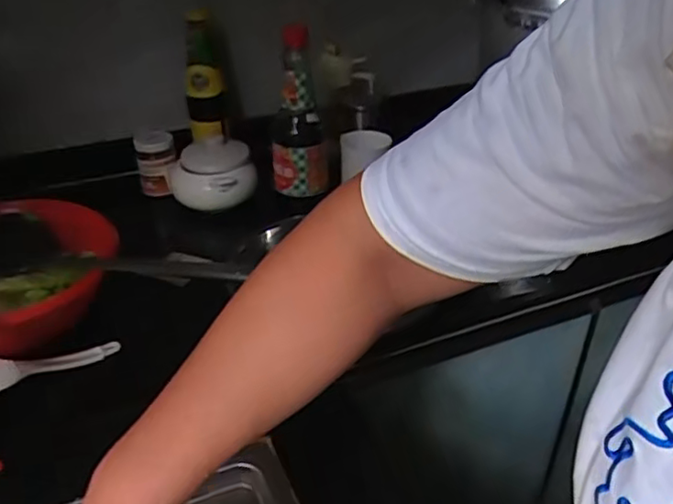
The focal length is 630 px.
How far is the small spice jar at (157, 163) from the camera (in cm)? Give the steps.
Edge pixels: (151, 130), (163, 196)
Actual size ~ 10.4 cm
Size in the image = sqrt((163 - 151)**2 + (196 - 130)**2) = 67 px
Depth = focal length * actual size / size in the image = 630 * 10.4 / 67 = 97.8 cm
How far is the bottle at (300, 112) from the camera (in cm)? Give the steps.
Edge pixels: (294, 24), (302, 197)
Actual size ~ 24.8 cm
Size in the image = sqrt((302 - 294)**2 + (197 - 24)**2) = 173 px
Depth = focal length * actual size / size in the image = 630 * 24.8 / 173 = 90.3 cm
